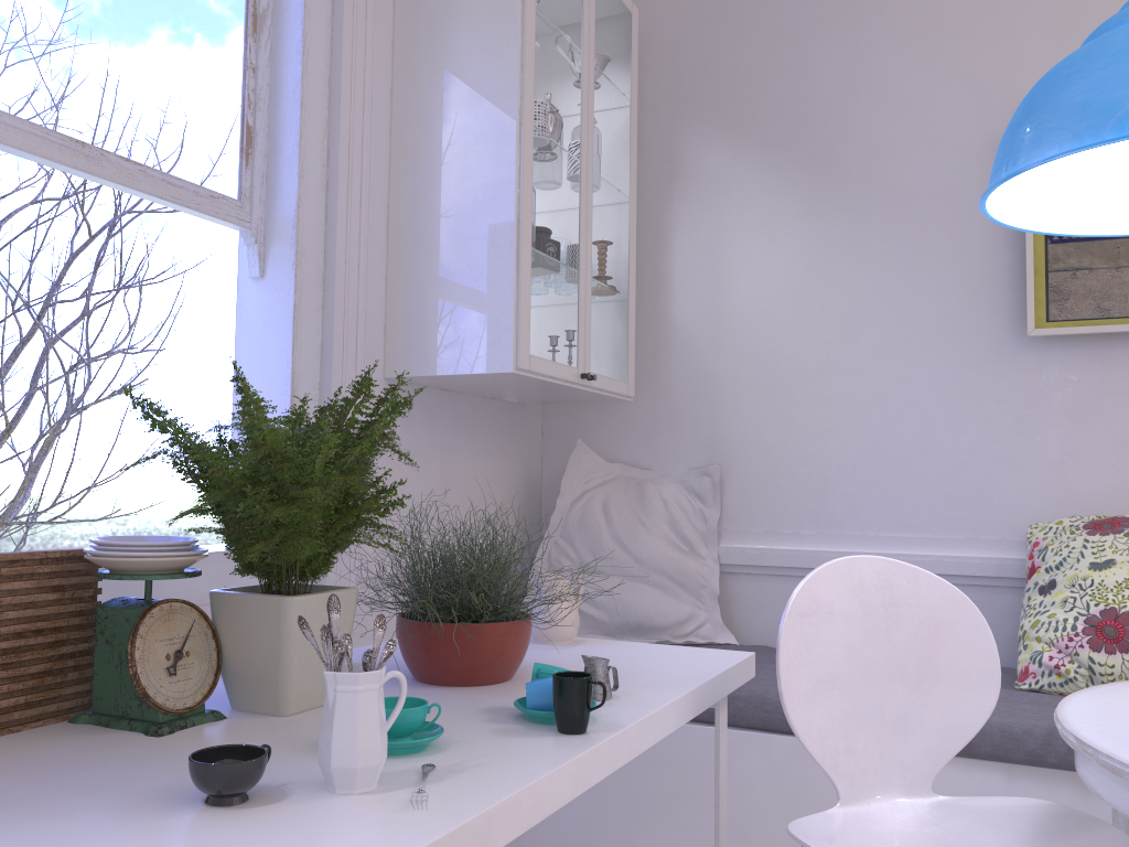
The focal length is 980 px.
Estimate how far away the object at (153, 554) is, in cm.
138.2
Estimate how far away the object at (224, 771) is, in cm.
102.7
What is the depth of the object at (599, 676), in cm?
156.5
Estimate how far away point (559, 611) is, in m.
2.077
